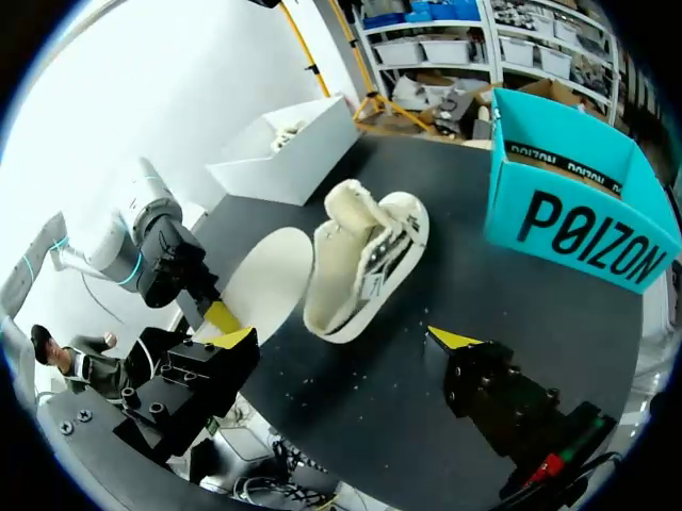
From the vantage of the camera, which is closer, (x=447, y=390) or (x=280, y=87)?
(x=447, y=390)

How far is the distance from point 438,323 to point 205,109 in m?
1.727

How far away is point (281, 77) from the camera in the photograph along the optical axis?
1436mm

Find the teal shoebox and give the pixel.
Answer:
(577, 213)

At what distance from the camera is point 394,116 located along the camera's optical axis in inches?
79.34

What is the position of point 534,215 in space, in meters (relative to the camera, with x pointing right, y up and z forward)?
(0.243, 0.048, 0.205)

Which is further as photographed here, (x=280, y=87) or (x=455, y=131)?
(x=280, y=87)

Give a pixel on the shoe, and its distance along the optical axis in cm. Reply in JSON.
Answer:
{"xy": [368, 257], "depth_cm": 24.8}

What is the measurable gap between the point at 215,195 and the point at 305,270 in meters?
1.531

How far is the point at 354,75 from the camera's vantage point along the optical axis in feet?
5.646

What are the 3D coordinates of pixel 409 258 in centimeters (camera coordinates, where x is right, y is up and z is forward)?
(9.4, -0.7, 30.9)

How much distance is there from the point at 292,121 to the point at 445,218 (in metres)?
0.585

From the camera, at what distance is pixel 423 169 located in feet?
1.428

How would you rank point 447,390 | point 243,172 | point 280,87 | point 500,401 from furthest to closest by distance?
point 280,87
point 243,172
point 447,390
point 500,401

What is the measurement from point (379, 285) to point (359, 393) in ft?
0.485

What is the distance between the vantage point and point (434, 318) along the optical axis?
0.902ft

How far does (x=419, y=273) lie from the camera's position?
12.55 inches

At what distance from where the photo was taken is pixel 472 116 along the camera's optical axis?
1270 millimetres

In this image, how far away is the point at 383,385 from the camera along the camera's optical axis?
9.83 inches
